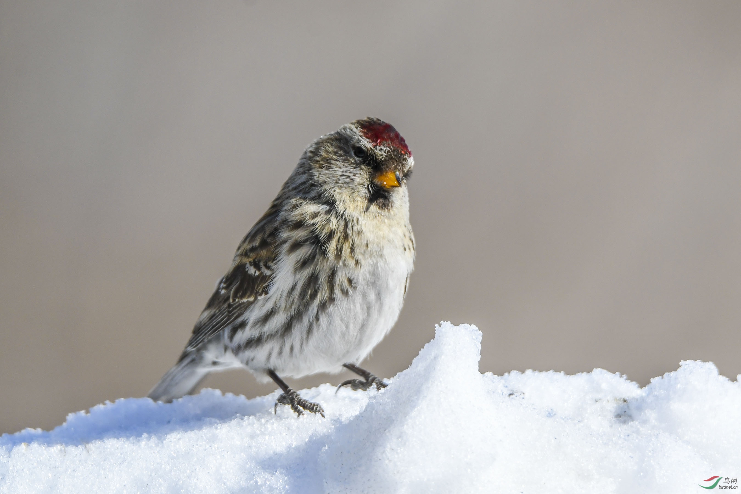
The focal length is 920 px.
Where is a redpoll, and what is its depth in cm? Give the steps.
Location: (313, 272)
Endpoints: (169, 401), (402, 138)
Apparent size = √((402 − 169)² + (401 − 138)²) = 351 px
Physical size ≈ 11.0 cm
Depth = focal length × physical size ÷ apparent size = 920 × 11.0 ÷ 351 = 28.8 cm
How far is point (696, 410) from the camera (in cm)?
21.2
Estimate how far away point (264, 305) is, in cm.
28.9
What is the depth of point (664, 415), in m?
0.217
